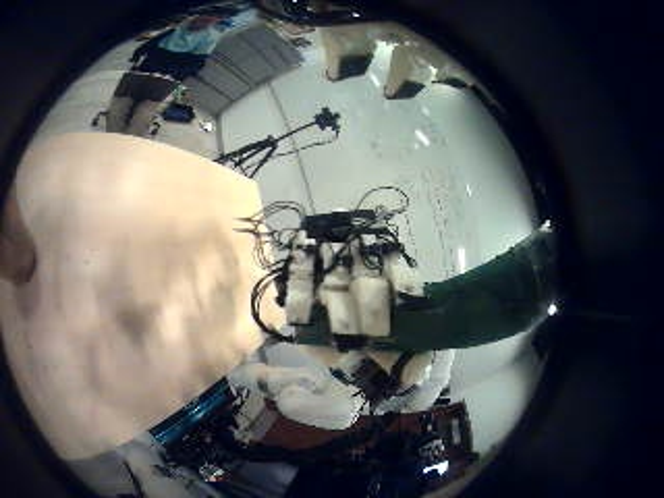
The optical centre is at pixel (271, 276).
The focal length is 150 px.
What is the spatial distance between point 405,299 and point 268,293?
0.657 m

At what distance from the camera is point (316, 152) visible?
968mm

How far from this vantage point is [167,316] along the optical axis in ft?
1.057

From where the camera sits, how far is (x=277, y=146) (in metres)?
0.720

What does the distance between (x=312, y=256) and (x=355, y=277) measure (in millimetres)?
44

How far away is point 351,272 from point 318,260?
0.034m

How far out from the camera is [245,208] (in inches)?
26.05

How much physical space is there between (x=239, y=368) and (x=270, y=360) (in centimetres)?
118.2

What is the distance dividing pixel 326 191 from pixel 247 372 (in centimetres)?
117.9

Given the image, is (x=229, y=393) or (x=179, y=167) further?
(x=229, y=393)

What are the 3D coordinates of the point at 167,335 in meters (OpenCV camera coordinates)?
(-0.258, 0.143, 0.313)

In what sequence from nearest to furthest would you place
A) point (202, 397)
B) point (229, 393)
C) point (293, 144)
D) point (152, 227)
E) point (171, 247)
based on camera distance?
point (152, 227)
point (171, 247)
point (202, 397)
point (229, 393)
point (293, 144)

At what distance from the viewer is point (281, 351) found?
4.719ft

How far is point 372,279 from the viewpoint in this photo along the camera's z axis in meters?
0.089

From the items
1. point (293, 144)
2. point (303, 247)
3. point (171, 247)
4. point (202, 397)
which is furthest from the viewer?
point (293, 144)

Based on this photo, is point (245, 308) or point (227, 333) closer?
point (227, 333)

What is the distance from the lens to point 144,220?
29.4 centimetres

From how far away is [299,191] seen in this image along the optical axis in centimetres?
109.2

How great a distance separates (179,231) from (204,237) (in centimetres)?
8.6

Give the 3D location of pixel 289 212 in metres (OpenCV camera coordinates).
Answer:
(0.119, -0.497, 1.159)

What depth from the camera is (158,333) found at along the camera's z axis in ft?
0.972

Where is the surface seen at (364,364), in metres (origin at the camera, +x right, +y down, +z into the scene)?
(0.095, 0.094, 0.136)

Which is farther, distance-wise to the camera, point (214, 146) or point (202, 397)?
point (214, 146)
